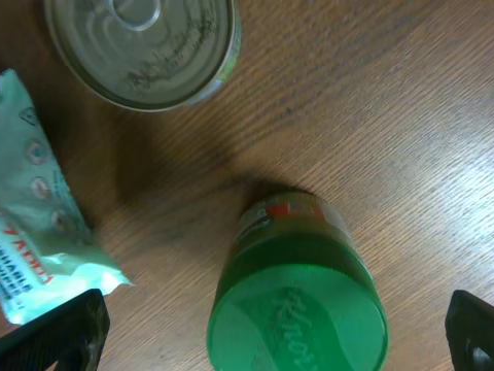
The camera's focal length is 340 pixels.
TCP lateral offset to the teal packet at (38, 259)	10.6 centimeters to the left
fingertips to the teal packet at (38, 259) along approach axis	4.7 centimeters
